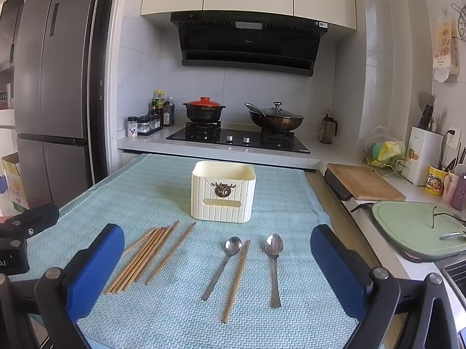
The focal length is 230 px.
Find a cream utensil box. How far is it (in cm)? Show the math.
Location: (223, 188)
Edges: (191, 189), (253, 194)
Size in the image = √((253 - 191)² + (194 - 189)²) = 62 px
Real size ≈ 15.7 cm
Distance from the camera = focal length × real size / size in the image = 230 × 15.7 / 62 = 58.2 cm
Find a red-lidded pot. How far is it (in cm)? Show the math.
Location: (202, 110)
Edges: (186, 109), (221, 109)
Size in the image = 221 - 186 = 35 px
Real size ≈ 20.5 cm
Distance from the camera = focal length × real size / size in the image = 230 × 20.5 / 35 = 134.7 cm
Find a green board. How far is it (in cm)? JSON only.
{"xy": [404, 222], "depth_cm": 42.3}
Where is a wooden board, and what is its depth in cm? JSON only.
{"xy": [363, 183], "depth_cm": 67.2}
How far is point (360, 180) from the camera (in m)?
0.69
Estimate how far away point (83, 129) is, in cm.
107.7
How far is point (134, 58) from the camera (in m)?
1.17
